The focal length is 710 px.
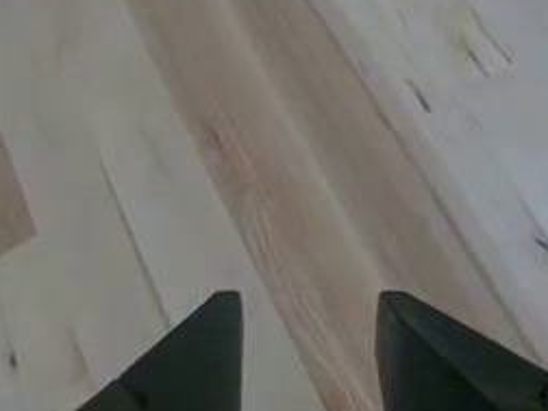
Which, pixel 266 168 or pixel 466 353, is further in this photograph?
pixel 266 168

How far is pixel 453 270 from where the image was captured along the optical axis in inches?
10.77

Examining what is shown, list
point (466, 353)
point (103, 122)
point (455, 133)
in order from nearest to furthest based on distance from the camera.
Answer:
1. point (466, 353)
2. point (455, 133)
3. point (103, 122)

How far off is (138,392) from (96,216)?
10.31 inches

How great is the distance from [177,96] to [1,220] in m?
0.106

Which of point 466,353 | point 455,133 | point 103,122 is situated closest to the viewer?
point 466,353

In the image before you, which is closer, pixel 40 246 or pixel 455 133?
pixel 455 133

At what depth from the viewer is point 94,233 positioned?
0.322 m

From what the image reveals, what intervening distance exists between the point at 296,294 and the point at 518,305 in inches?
3.32

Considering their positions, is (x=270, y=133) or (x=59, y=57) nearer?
(x=270, y=133)

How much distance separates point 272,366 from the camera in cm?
28.5

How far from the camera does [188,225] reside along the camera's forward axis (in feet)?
1.016

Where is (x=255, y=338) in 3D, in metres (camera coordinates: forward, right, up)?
(0.289, -0.008, -0.054)

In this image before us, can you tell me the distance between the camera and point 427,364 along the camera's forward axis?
8.3 centimetres

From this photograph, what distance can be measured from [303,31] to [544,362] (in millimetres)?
168

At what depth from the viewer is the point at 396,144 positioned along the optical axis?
29.1 centimetres

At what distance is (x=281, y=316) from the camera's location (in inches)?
11.35

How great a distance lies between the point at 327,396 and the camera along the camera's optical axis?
276mm

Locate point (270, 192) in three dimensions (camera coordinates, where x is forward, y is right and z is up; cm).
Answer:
(30.2, -0.2, 0.6)

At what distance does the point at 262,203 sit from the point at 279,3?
3.70 inches

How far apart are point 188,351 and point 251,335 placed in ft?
0.692

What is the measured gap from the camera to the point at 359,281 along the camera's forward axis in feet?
0.928

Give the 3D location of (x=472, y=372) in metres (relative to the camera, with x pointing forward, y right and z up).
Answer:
(0.077, 0.021, -0.018)
